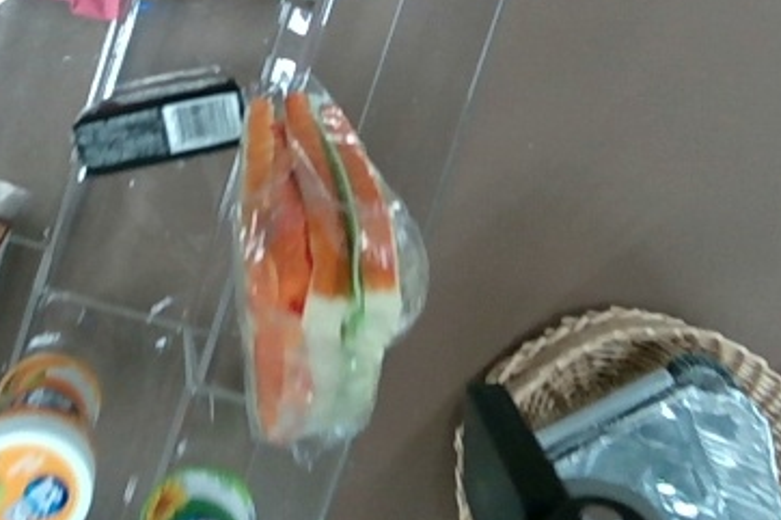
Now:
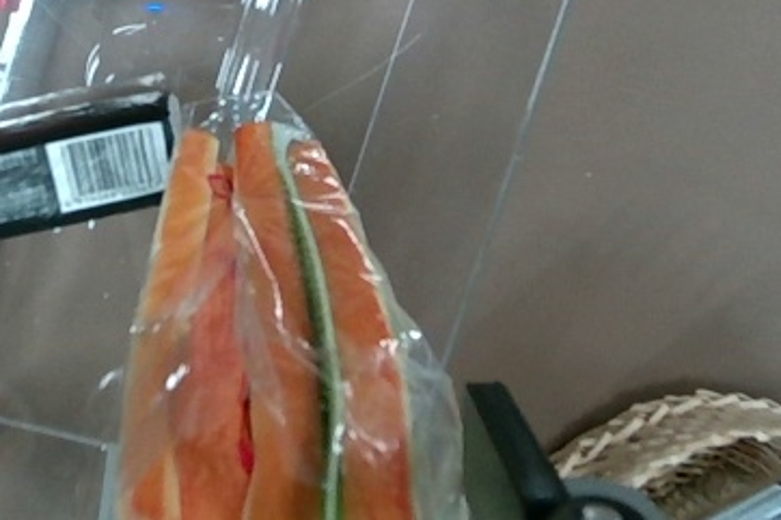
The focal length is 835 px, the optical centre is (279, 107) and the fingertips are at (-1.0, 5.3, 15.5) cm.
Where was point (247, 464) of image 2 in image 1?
[311, 260]
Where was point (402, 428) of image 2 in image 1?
[392, 244]
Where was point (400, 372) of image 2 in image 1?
[391, 219]
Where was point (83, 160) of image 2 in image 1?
[185, 118]
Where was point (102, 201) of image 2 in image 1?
[197, 145]
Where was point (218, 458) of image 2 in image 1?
[295, 259]
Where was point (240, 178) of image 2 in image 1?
[290, 126]
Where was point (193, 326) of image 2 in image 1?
[271, 201]
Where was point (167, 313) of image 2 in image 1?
[256, 196]
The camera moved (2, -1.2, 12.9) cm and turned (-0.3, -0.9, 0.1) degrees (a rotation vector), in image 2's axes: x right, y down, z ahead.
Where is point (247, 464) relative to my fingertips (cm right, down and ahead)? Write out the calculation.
In image 1: (311, 260)
Lens distortion: small
Corrected for the turn = (311, 260) rotated by (0.3, 0.9, -0.1) degrees = (324, 256)
Parallax in y = 256 - 464 = -208 px
Pixels from centre = 256 - 107 = 149 px
Depth = (focal length * move down - pixels from centre * move ahead) / parallax = (835 * (-1.2) - 149 * 12.9) / (-208) = (-1002 - 1922.1) / (-208) = -2924.1 / (-208) = 14.1 cm
Right of the camera = (x - centre x) * depth / focal length = (247 - 279) * 14.1 / 835 = -0.5 cm
Down from the camera = (y - centre y) * depth / focal length = (464 - 107) * 14.1 / 835 = 6.0 cm
From the fingertips = (right, down, depth) - fingertips = (-0.5, 6.0, 14.1) - (-1.0, 5.3, 15.5) = (0.5, 0.7, -1.4) cm
Would closing now pinch that exact spot? yes
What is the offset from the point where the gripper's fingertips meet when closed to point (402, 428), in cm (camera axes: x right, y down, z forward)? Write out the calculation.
In image 1: (392, 244)
Lens distortion: small
Corrected for the turn = (392, 244) rotated by (0.3, 0.9, -0.1) degrees = (406, 240)
Parallax in y = 240 - 428 = -188 px
Pixels from centre = 240 - 107 = 133 px
Depth = (focal length * move down - pixels from centre * move ahead) / parallax = (835 * (-1.2) - 133 * 12.9) / (-188) = (-1002 - 1715.7) / (-188) = -2717.7 / (-188) = 14.5 cm
Right of the camera = (x - centre x) * depth / focal length = (402 - 279) * 14.5 / 835 = 2.1 cm
Down from the camera = (y - centre y) * depth / focal length = (428 - 107) * 14.5 / 835 = 5.6 cm
From the fingertips = (right, down, depth) - fingertips = (2.1, 5.6, 14.5) - (-1.0, 5.3, 15.5) = (3.1, 0.3, -1.0) cm
Would closing now pinch that exact spot? maybe
